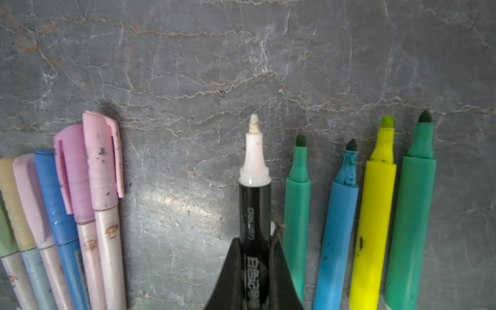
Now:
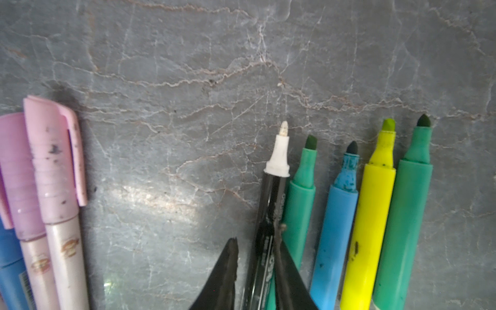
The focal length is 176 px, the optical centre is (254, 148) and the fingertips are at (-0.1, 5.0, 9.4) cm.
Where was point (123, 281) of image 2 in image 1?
[151, 265]
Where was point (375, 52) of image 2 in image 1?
[370, 55]
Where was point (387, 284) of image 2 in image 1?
[397, 282]
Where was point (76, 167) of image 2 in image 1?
[116, 166]
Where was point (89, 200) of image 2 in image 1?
[125, 193]
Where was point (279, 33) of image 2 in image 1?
[278, 46]
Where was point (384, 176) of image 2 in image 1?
[384, 171]
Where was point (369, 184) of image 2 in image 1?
[370, 179]
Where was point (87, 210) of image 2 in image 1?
[124, 202]
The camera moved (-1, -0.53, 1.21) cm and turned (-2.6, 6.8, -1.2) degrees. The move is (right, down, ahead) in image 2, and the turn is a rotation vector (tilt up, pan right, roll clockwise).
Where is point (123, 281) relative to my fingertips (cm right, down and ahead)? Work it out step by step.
In image 1: (151, 265)
Lens distortion: small
With the camera's turn undone = (151, 265) rotated by (2.6, -6.8, 1.2) degrees = (122, 260)
Disparity in y = 260 − 281 = -21 px
Pixels from centre = 260 − 148 = 112 px
Depth = (focal length × move down − pixels from centre × move ahead) / disparity = (176 × (-0.53) − 112 × 1.21) / (-21) = (-93.28 − 135.52) / (-21) = -228.8 / (-21) = 10.9 cm
Right of the camera ≈ -8.1 cm
Down from the camera ≈ 7.7 cm
From the fingertips = (right, down, depth) − fingertips = (-8.1, 7.7, 10.9) − (-0.1, 5.0, 9.4) = (-8.0, 2.7, 1.5) cm
Between the fingers? no
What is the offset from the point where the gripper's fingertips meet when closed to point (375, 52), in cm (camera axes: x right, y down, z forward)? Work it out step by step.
In image 1: (370, 55)
Lens distortion: small
With the camera's turn undone = (370, 55) rotated by (2.6, -6.8, 1.2) degrees = (346, 53)
Disparity in x = 346 − 375 = -29 px
Pixels from centre = 346 − 254 = 92 px
Depth = (focal length × move right − pixels from centre × move ahead) / disparity = (176 × (-1) − 92 × 1.21) / (-29) = (-176 − 111.32) / (-29) = -287.32 / (-29) = 9.9 cm
Right of the camera ≈ 6.8 cm
Down from the camera ≈ -5.1 cm
From the fingertips = (right, down, depth) − fingertips = (6.8, -5.1, 9.9) − (-0.1, 5.0, 9.4) = (6.9, -10.1, 0.5) cm
Between the fingers? no
